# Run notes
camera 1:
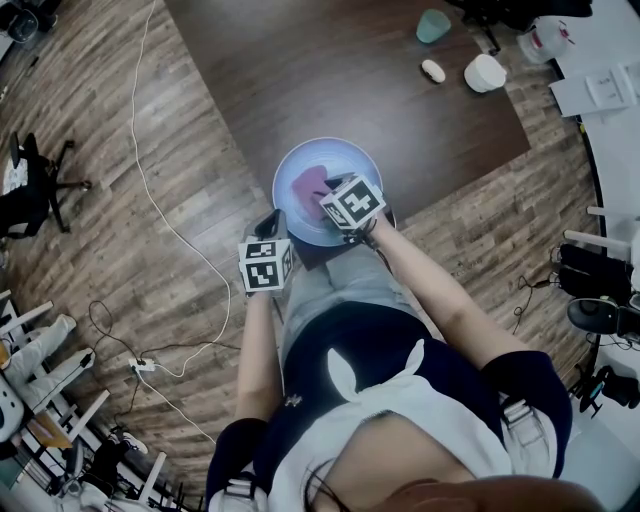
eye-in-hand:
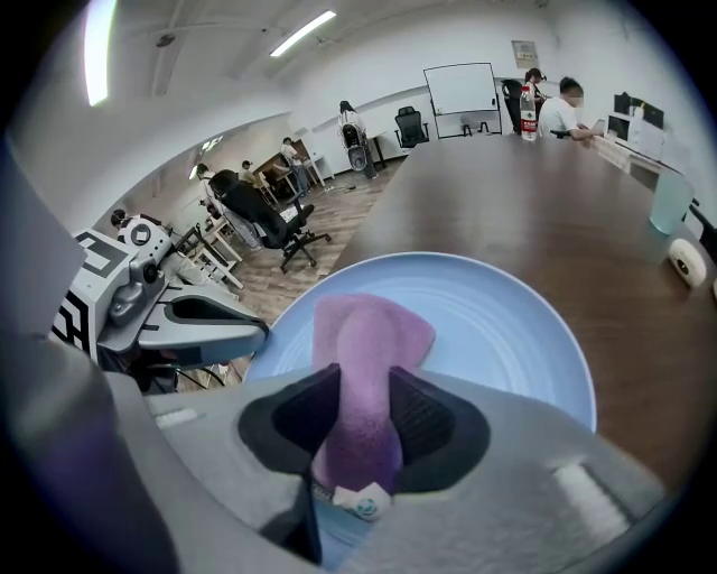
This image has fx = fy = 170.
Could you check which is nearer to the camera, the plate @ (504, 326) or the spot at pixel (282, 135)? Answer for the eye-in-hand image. The plate @ (504, 326) sits closer.
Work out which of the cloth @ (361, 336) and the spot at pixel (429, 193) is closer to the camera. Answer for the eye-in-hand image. Closer: the cloth @ (361, 336)
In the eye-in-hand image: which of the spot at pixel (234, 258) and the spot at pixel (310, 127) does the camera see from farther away The farther one is the spot at pixel (310, 127).
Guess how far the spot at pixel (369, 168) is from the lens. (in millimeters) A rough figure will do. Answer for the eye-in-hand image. That's 3107 millimetres.
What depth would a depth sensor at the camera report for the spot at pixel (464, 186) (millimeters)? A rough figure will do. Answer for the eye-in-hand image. Looks like 274 millimetres.
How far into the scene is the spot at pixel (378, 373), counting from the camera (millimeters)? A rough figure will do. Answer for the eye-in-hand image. It's roughly 96 millimetres from the lens.
